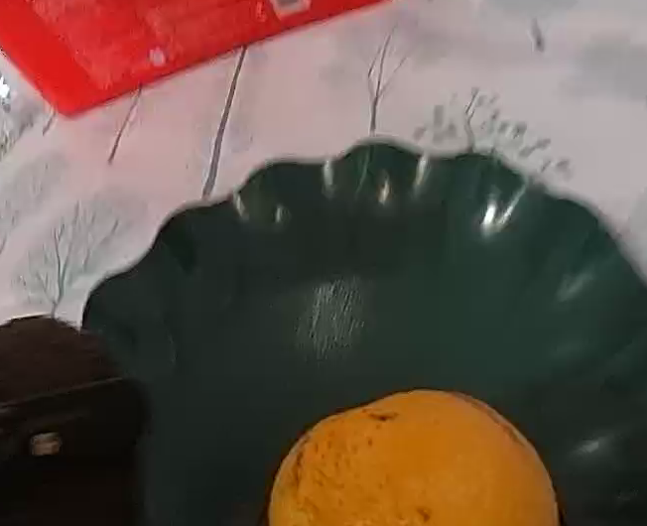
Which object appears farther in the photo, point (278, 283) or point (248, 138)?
point (248, 138)

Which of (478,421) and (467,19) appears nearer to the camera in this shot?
(478,421)

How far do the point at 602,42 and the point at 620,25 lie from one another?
0.074 ft

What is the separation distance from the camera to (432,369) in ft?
0.637

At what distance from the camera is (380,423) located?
0.340ft

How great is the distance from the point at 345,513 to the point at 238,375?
0.442 ft

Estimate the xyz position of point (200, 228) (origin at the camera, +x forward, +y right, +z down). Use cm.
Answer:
(25.9, -5.3, -1.6)

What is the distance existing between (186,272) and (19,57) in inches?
10.19

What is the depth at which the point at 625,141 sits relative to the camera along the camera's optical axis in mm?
239

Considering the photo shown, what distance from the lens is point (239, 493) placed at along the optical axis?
0.193 m

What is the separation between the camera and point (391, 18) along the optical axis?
365 mm

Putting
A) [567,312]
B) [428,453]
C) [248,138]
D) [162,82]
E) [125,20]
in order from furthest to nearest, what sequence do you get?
[162,82]
[125,20]
[248,138]
[567,312]
[428,453]

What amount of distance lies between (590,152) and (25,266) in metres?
0.317

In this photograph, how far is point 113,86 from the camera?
1.371ft

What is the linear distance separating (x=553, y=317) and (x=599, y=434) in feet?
0.143

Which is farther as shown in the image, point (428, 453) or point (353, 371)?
point (353, 371)

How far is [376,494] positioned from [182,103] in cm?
34.2

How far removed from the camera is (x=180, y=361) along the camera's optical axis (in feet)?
0.770

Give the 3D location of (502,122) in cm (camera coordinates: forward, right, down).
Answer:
(27.0, 8.1, -6.7)

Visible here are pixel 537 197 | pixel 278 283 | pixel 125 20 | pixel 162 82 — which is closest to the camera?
pixel 537 197

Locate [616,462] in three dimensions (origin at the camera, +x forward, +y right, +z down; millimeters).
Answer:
(144, 79, 53)

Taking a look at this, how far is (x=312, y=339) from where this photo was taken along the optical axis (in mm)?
219

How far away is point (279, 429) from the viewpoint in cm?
20.3
